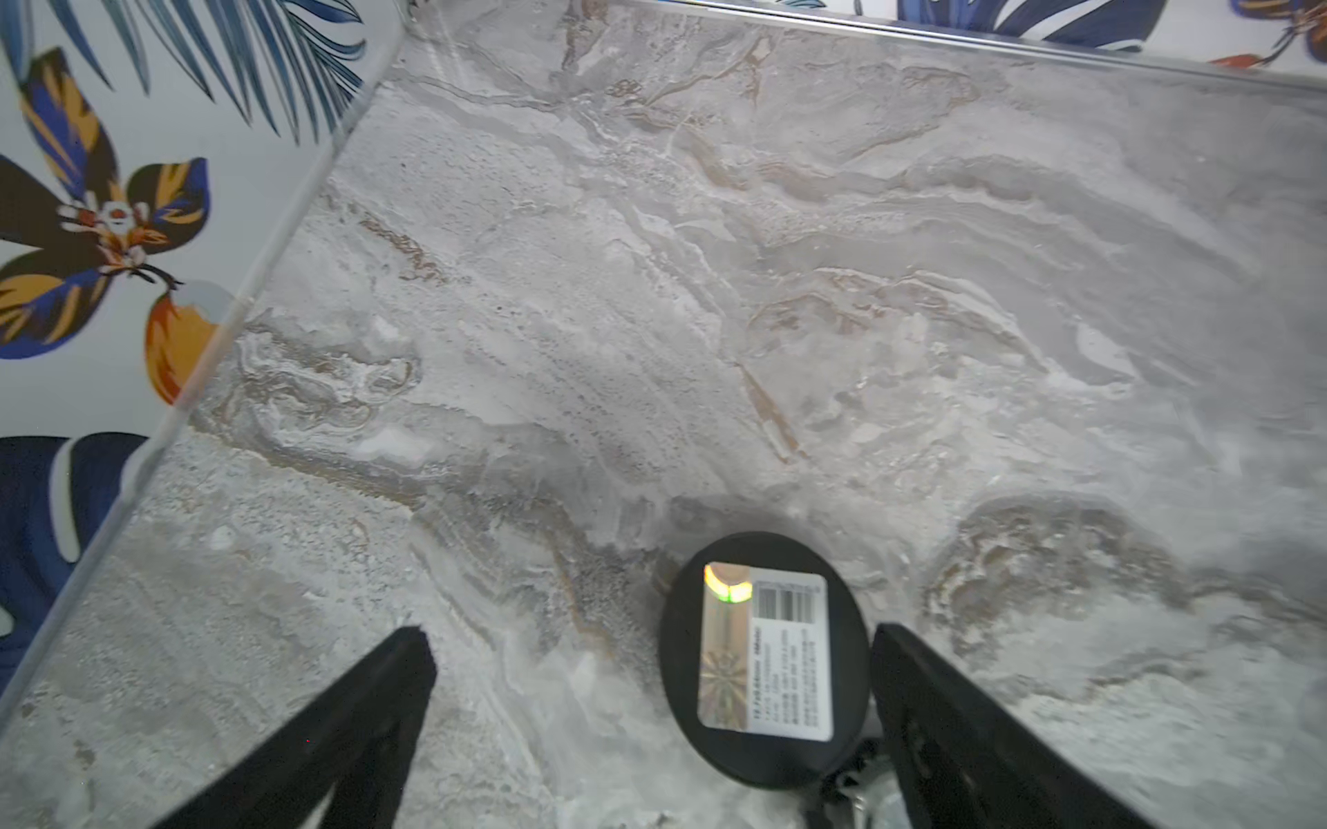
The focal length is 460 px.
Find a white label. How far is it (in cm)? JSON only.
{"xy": [767, 608], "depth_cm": 18.6}
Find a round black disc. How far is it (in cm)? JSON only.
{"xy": [767, 761], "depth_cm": 16.7}
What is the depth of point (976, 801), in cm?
7.7
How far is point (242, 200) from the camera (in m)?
0.29
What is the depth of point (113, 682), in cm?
19.3
